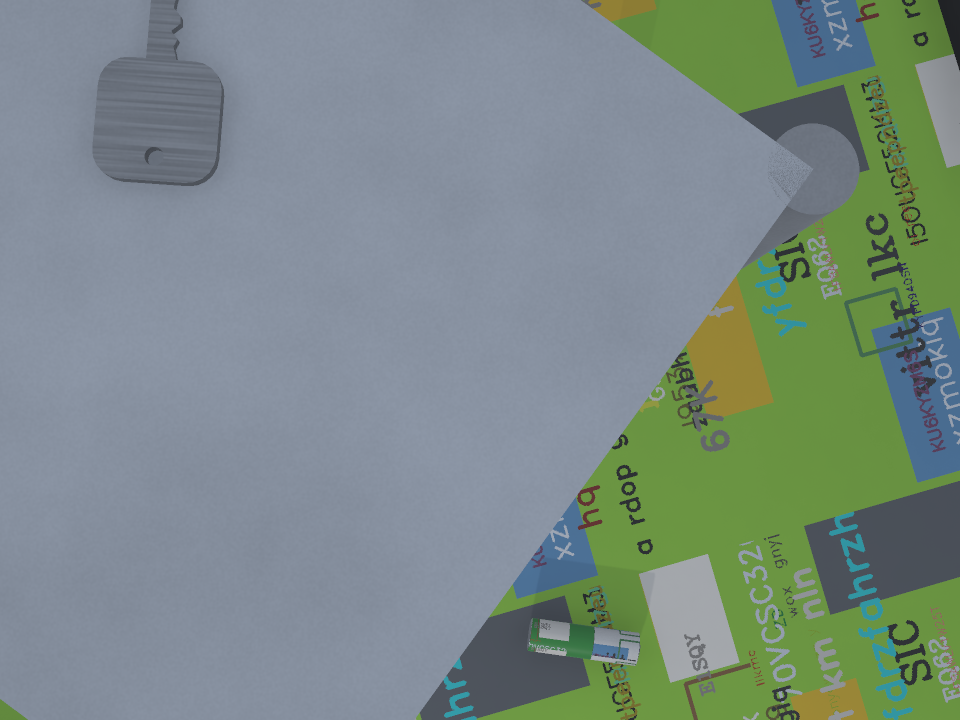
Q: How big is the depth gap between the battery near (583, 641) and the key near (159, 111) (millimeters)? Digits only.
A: 579
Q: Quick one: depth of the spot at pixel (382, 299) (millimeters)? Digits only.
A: 292
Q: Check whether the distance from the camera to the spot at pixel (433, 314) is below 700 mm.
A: yes
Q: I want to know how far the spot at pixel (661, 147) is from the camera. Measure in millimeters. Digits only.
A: 295
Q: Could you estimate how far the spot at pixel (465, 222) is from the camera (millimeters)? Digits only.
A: 293
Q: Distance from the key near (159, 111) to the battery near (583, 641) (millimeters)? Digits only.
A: 637
